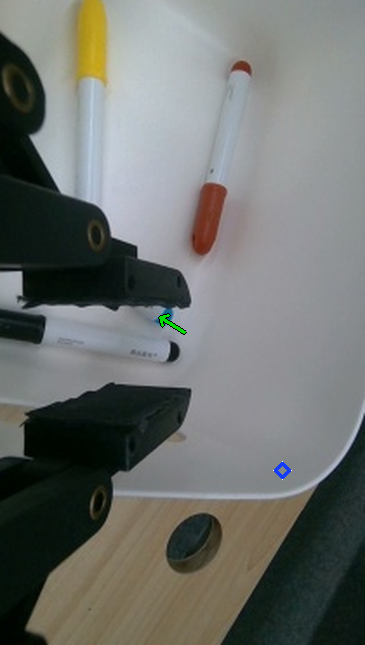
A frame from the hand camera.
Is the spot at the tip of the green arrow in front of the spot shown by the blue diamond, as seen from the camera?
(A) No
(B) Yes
(A)
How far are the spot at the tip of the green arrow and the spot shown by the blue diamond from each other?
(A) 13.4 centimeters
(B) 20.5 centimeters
(A)
